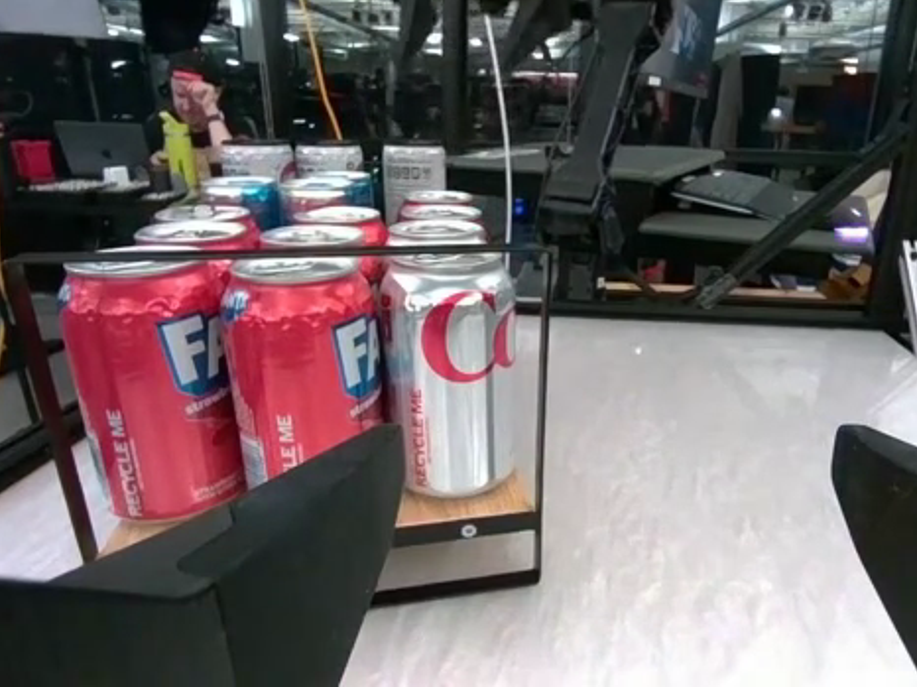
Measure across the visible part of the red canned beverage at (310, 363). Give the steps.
Physical size ≈ 6.1 cm
Endpoints: (233, 375), (379, 353)
Size in pixels = √((379 - 233)² + (375 - 353)²) = 148 px
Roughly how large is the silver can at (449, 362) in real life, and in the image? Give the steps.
Physical size ≈ 12.0 cm
Endpoints: (446, 254), (454, 496)
Size in pixels = √((454 - 446)² + (496 - 254)²) = 242 px
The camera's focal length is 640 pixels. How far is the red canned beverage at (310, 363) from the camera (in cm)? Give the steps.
Depth = focal length × physical size / size in pixels = 640 × 6.1 / 148 = 26.4 cm
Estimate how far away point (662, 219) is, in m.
1.065
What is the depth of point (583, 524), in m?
0.383
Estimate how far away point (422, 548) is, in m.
0.328
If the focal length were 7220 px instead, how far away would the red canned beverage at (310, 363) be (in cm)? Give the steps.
Depth = focal length × physical size / size in pixels = 7220 × 6.1 / 148 = 297.6 cm
